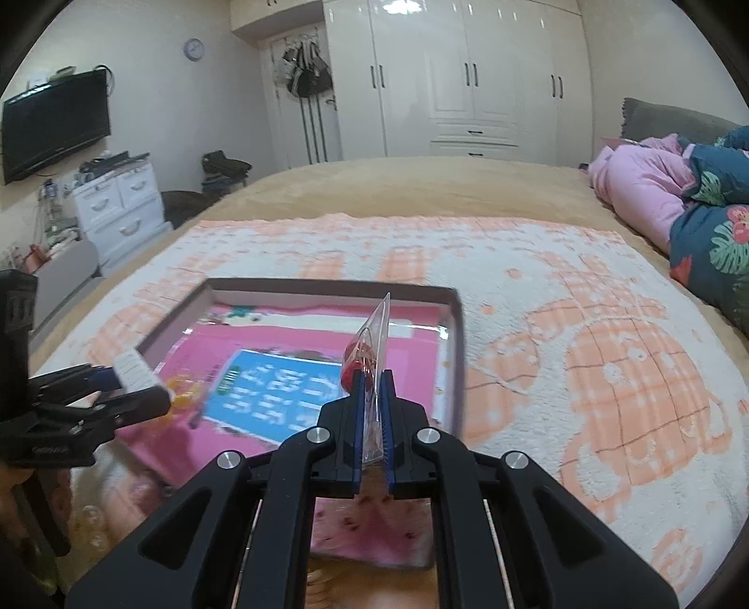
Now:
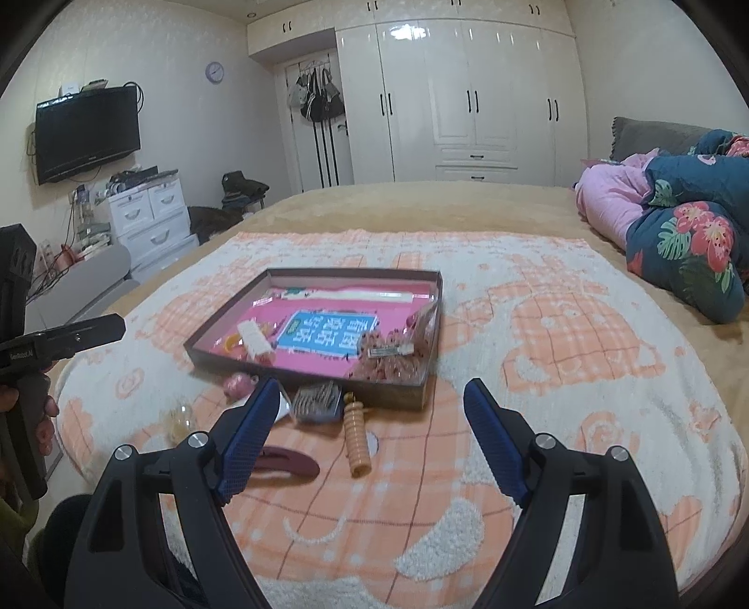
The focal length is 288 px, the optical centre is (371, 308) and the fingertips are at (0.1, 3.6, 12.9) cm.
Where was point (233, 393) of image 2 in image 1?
[143, 505]
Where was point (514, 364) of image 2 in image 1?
[577, 468]
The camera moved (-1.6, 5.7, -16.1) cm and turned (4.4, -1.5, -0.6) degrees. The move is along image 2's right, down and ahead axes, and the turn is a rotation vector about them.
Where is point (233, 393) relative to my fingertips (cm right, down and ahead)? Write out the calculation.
Match in image 1: (143, 505)
Lens distortion: too large to triangulate
Depth by eye ≈ 26.2 cm
Right of the camera ≈ -14.2 cm
Down from the camera ≈ 8.7 cm
From the fingertips = (right, down, depth) − fingertips = (-14.2, 8.7, 26.2) − (0.1, 3.6, 12.9) = (-14.3, 5.1, 13.3) cm
If I closed now, would that point be between the fingertips? no
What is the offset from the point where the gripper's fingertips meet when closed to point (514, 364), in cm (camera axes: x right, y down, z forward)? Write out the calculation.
Match in image 1: (577, 468)
Lens distortion: too large to triangulate
Depth by eye ≈ 28.2 cm
Right of the camera ≈ 15.6 cm
Down from the camera ≈ 6.1 cm
From the fingertips = (right, down, depth) − fingertips = (15.6, 6.1, 28.2) − (0.1, 3.6, 12.9) = (15.5, 2.5, 15.3) cm
If I closed now, would that point be between the fingertips? no
